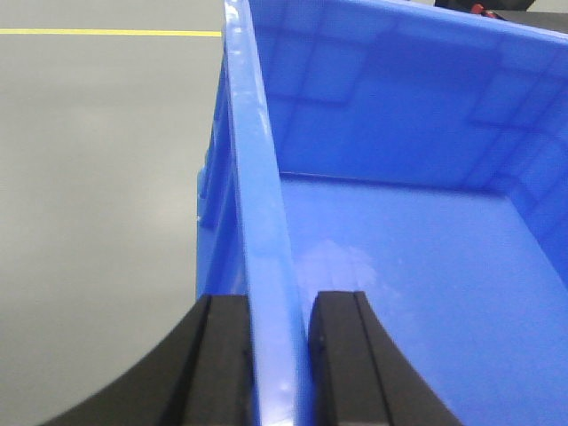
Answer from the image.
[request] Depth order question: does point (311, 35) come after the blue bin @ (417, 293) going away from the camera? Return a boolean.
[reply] False
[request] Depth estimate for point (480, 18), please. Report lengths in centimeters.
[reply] 33.3 cm.
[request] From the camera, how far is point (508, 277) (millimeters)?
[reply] 377 mm.
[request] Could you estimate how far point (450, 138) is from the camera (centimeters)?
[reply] 38.1 cm.
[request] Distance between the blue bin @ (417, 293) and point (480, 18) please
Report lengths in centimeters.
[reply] 21.5 cm.
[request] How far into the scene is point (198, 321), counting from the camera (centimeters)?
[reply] 9.7 cm.
